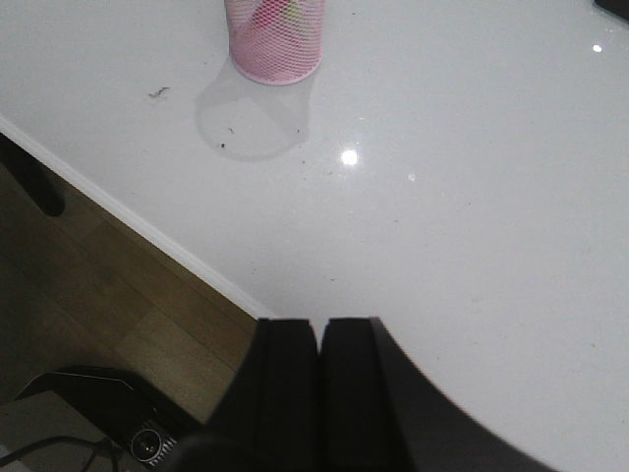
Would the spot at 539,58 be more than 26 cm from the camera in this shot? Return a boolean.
true
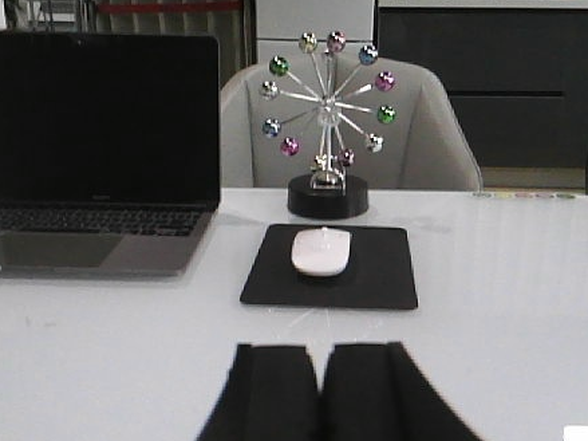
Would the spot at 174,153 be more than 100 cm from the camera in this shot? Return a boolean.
false
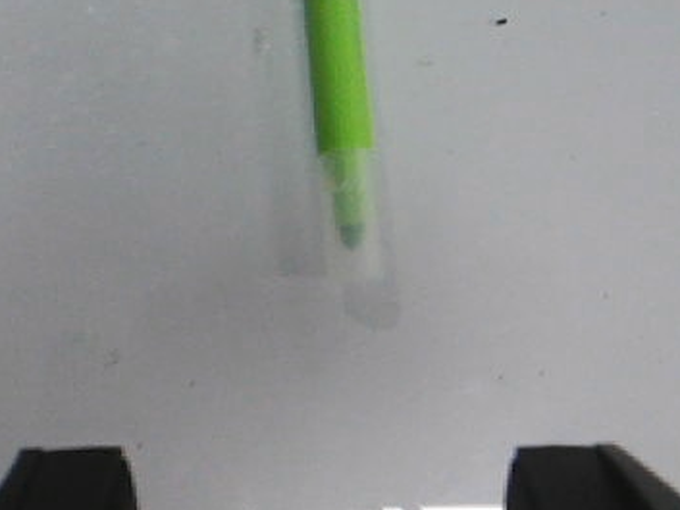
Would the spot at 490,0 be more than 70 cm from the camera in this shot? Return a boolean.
false
